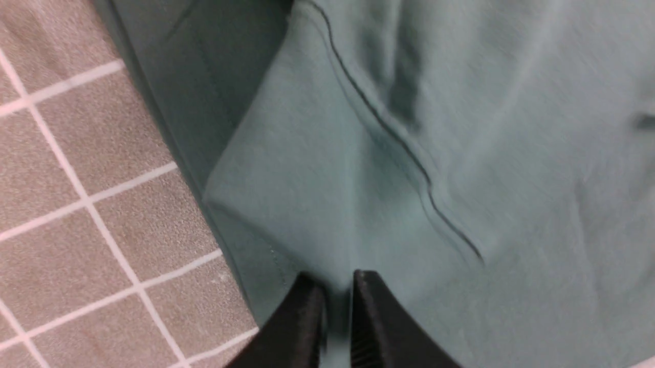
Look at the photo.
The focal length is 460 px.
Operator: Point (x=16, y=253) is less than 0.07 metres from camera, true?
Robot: No
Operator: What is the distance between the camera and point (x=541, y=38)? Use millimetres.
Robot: Roughly 186 millimetres
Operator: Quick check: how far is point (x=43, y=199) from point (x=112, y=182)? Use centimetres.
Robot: Roughly 2.5 centimetres
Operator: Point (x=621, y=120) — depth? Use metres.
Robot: Roughly 0.201 metres
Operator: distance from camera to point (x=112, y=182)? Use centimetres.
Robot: Roughly 17.1 centimetres
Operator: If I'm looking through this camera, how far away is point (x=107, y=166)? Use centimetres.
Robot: Roughly 16.9 centimetres
